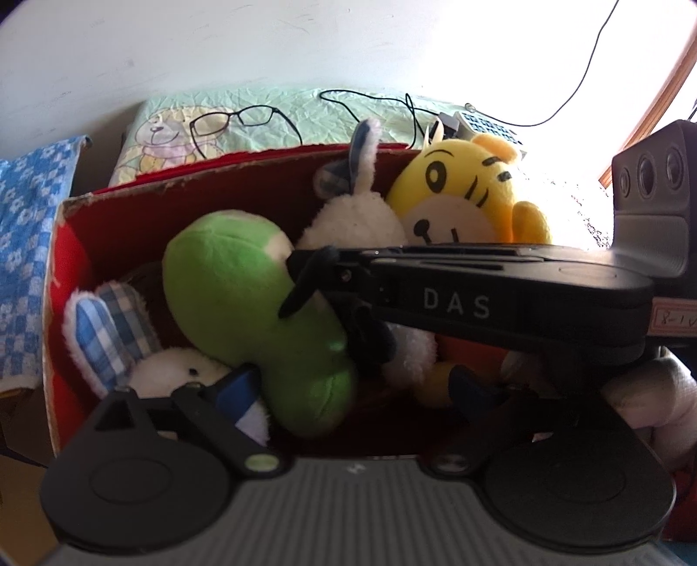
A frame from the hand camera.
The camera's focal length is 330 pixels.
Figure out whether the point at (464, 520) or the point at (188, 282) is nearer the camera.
Pretty sure it's the point at (464, 520).
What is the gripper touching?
A green plush toy
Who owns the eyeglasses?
I can't tell from the photo who owns the eyeglasses.
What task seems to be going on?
A gripper seems to be picking up or placing a stuffed toy in a box.
